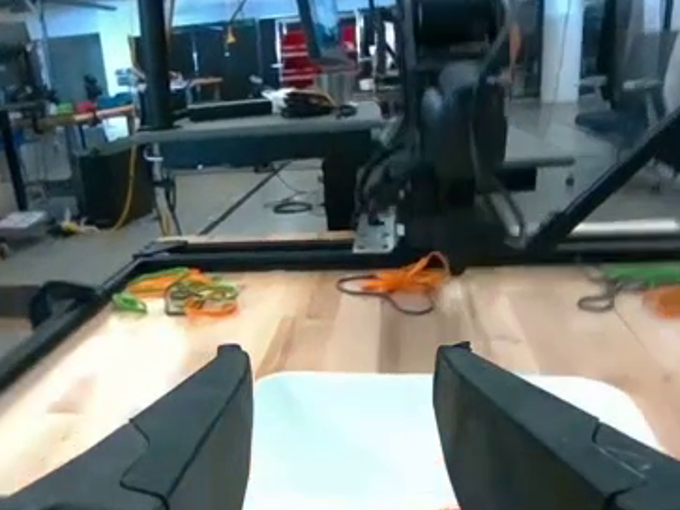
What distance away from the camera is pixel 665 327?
56.9cm

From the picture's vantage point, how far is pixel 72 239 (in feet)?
13.77

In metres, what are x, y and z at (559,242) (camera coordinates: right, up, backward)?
(0.256, 0.014, -0.739)

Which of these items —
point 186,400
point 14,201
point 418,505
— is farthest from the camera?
point 14,201

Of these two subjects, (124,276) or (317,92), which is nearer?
(124,276)

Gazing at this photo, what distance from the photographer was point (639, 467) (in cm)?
6.6

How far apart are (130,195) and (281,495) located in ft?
14.01

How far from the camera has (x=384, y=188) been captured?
1.853 ft

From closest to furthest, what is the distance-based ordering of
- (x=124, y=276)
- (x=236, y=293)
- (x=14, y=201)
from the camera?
1. (x=236, y=293)
2. (x=124, y=276)
3. (x=14, y=201)

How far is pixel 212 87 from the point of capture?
15.918 feet

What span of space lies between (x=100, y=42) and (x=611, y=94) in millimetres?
4137

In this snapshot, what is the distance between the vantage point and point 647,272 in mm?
682

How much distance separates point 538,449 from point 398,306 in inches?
22.48

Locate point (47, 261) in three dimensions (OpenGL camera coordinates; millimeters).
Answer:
(-1885, -42, -3760)

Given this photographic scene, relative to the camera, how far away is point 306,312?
25.22 inches

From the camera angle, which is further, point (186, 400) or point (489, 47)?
point (489, 47)

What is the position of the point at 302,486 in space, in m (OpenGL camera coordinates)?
(-0.023, -0.137, -0.356)

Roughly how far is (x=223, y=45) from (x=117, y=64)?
3.168 feet

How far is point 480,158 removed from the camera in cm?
48.4

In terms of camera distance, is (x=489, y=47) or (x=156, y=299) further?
(x=156, y=299)

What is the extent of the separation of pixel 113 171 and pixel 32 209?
723 mm

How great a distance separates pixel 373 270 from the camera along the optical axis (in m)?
0.76

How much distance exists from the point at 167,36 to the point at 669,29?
425.9 cm
